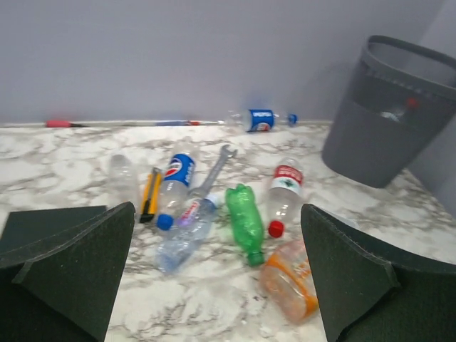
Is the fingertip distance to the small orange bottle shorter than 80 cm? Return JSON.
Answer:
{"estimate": true}
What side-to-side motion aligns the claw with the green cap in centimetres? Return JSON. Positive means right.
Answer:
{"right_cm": 5.2}
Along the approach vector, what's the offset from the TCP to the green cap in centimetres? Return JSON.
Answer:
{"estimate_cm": 12.4}
